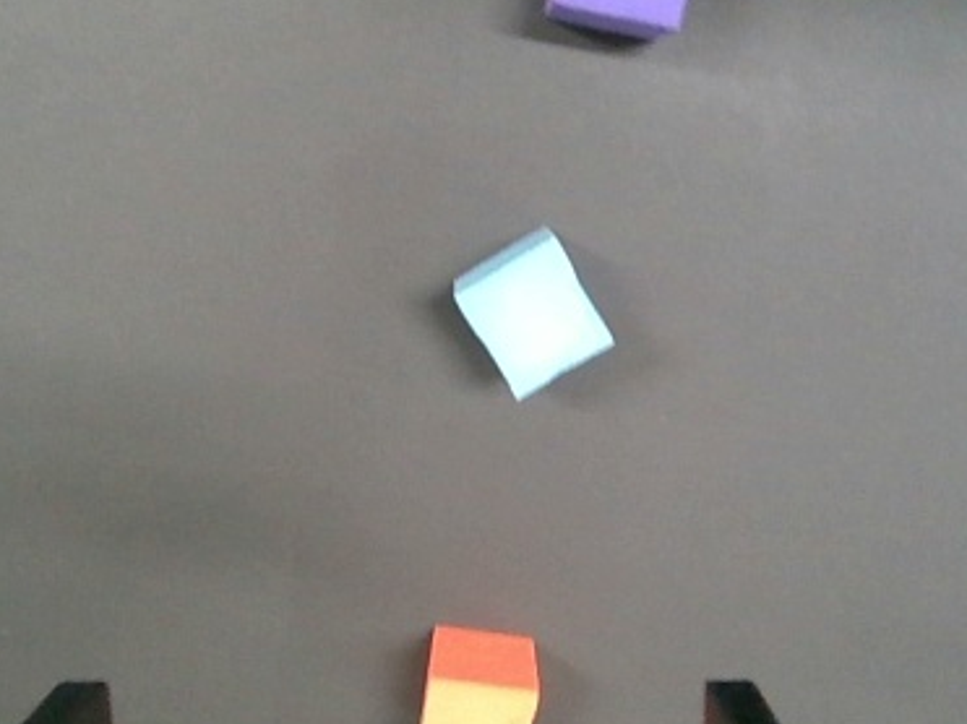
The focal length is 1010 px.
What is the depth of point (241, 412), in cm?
58.1
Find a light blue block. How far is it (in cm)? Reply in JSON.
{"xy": [527, 306], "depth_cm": 50.7}
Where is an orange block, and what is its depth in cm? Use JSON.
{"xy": [480, 681], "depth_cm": 55.8}
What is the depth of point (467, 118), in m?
0.55
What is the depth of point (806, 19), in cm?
53.1
